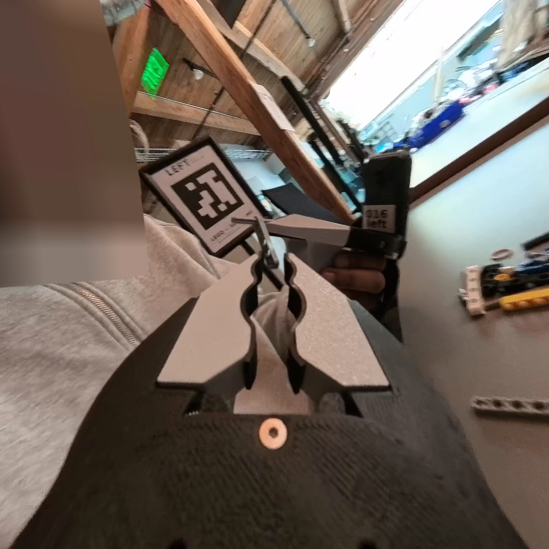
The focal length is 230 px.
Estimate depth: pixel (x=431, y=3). 397.9cm.
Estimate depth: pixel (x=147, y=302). 24.4cm.
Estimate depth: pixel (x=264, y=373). 23.3cm.
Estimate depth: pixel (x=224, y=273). 36.8cm.
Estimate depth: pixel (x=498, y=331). 16.5cm.
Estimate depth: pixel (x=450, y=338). 18.8cm.
